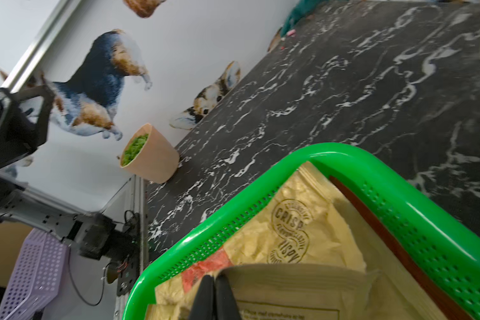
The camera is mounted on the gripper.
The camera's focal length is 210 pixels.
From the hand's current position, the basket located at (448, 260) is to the right.
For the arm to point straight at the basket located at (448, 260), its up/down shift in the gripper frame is 3.8 cm down.
